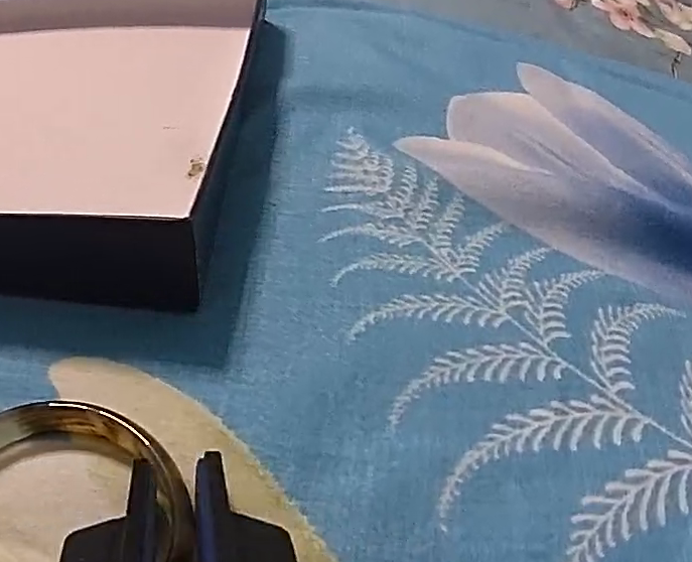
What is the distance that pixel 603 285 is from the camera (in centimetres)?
18.0

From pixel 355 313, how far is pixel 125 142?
0.105 m

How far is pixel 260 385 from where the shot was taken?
143 mm

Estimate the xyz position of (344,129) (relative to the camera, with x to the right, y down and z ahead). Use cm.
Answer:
(0.1, -5.3, 21.6)

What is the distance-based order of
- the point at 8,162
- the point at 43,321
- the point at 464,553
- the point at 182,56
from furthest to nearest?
the point at 182,56
the point at 8,162
the point at 43,321
the point at 464,553

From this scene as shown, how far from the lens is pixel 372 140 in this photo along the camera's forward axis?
0.213 m

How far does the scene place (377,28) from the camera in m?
0.267

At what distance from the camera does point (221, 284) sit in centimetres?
16.3

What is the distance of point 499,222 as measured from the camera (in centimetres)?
19.2

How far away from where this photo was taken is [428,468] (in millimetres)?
133

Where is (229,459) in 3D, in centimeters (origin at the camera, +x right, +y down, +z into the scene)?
(-2.4, 3.9, 12.9)

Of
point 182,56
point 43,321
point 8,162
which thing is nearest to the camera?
point 43,321

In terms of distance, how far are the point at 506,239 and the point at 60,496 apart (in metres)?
0.144

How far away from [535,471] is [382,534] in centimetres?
4.0

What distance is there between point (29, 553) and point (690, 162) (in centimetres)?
27.5

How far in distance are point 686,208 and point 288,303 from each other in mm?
158

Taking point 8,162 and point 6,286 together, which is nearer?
point 6,286

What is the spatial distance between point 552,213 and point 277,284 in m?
0.097

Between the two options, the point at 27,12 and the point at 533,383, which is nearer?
the point at 533,383

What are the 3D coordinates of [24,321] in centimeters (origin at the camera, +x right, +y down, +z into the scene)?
(-8.4, 1.0, 14.6)

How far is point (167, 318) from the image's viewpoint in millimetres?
153

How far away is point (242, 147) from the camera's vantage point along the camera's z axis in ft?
0.676
